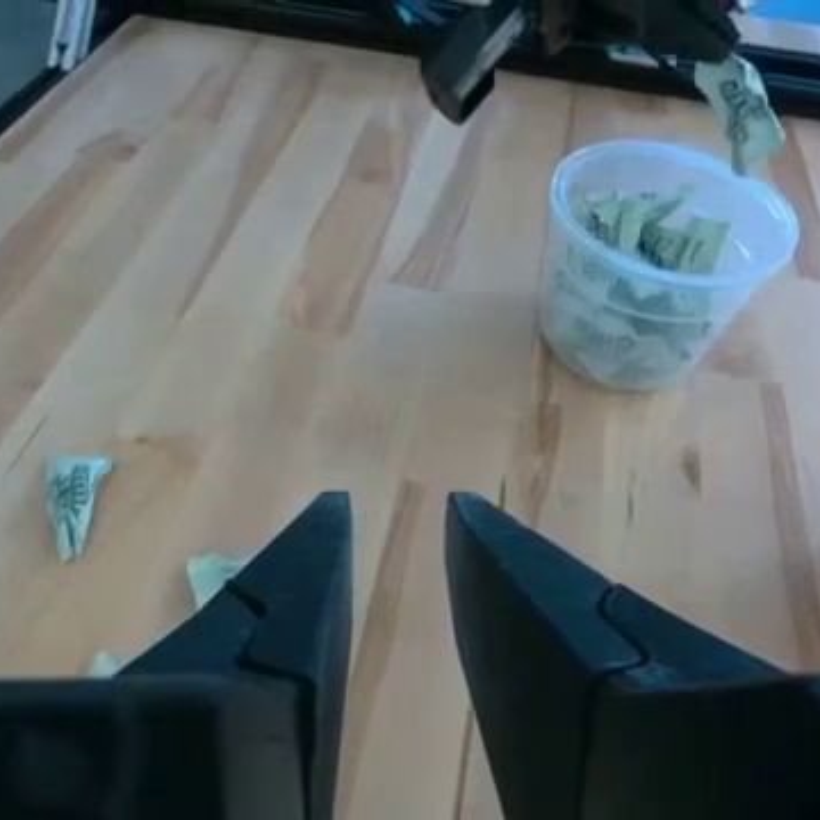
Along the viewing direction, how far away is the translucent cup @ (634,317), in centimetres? That's 30.8 cm.
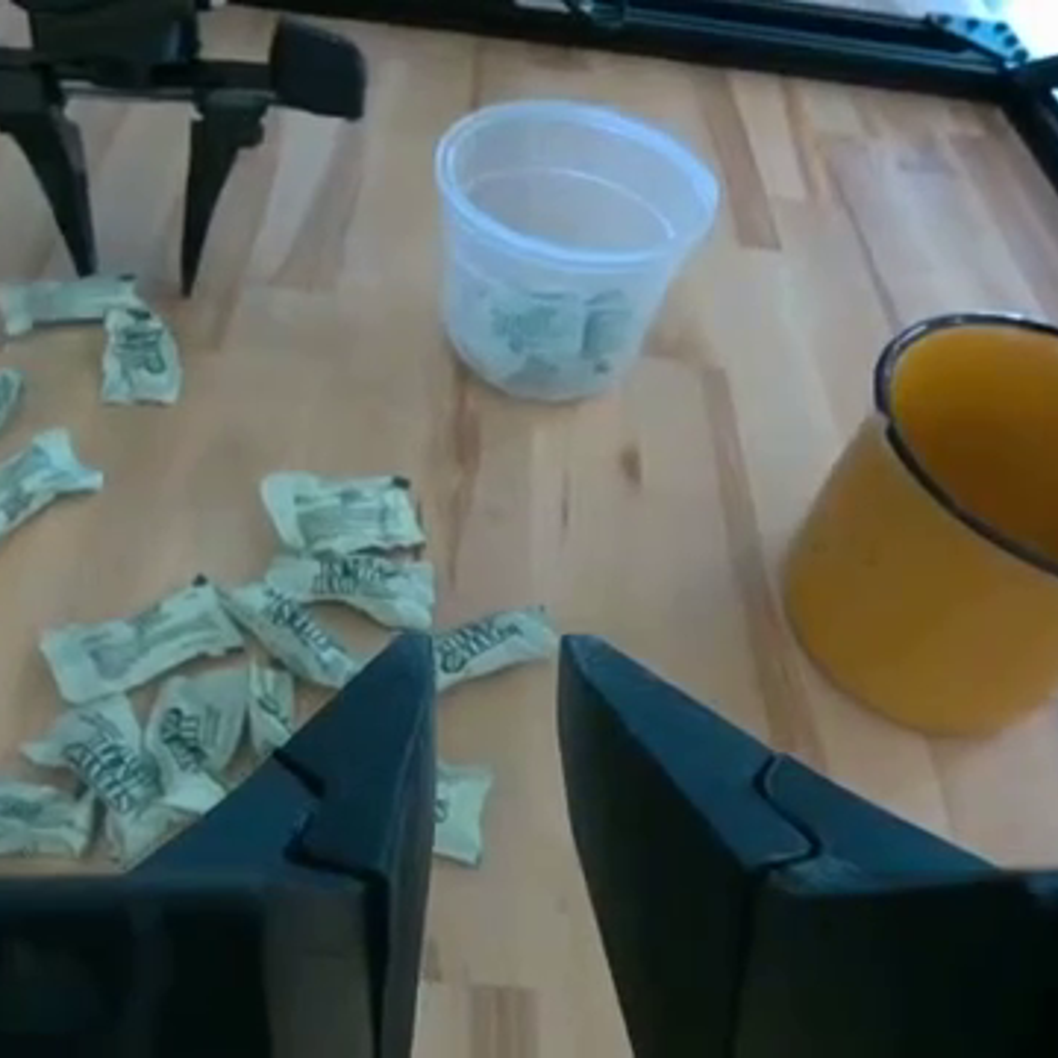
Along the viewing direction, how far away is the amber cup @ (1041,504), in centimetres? That's 32.9 cm.
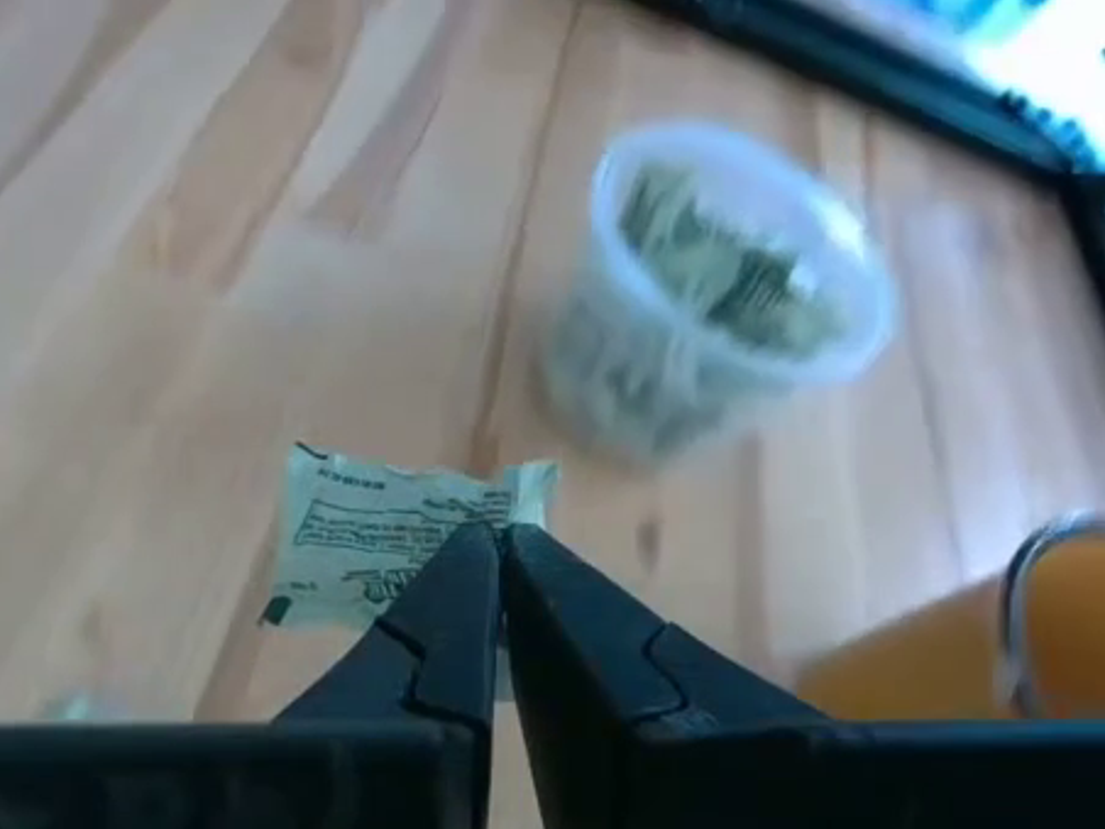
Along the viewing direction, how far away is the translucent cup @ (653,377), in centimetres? That's 25.1 cm.
